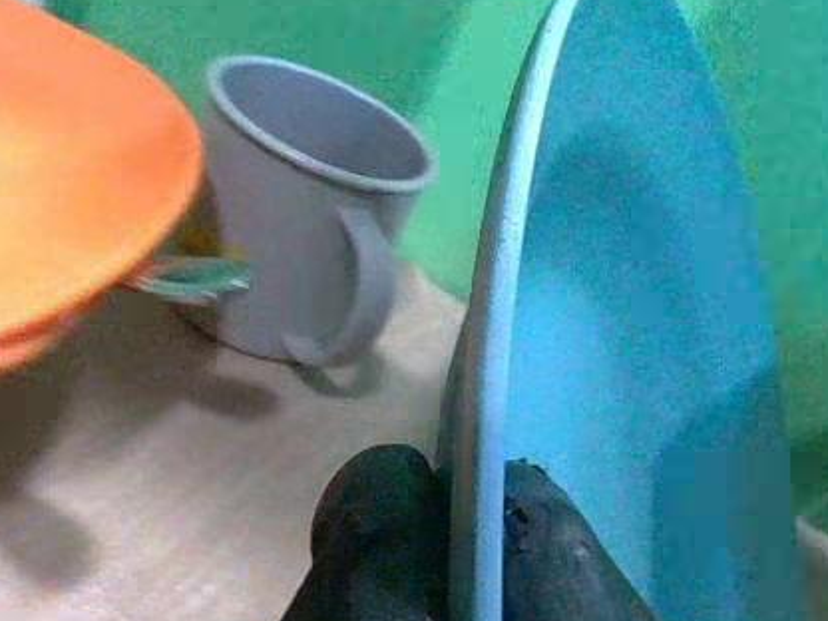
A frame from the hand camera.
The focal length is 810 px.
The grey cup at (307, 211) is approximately 6.4 cm in width.
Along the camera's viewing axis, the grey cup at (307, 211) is 24.8 cm out.
